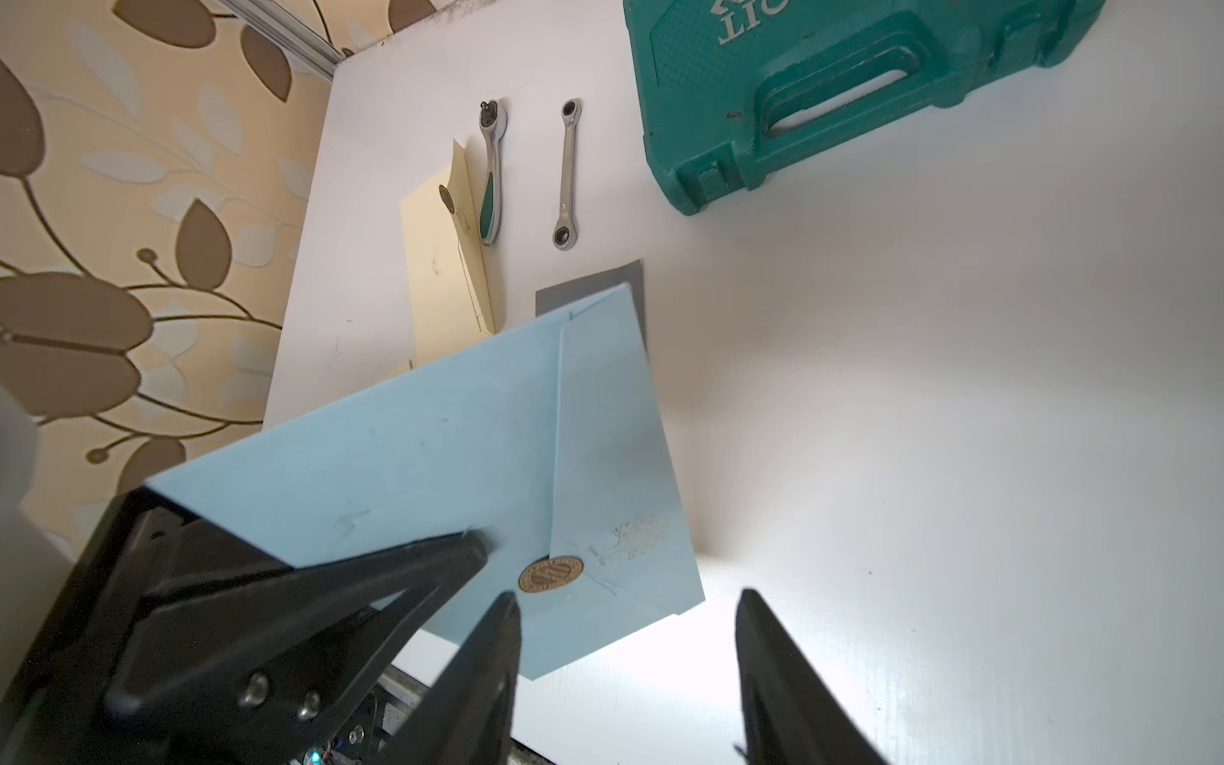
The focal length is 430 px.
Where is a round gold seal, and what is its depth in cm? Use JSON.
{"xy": [552, 575], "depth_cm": 18.5}
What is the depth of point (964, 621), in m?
0.224
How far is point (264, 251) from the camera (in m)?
0.649
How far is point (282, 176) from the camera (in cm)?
66.4
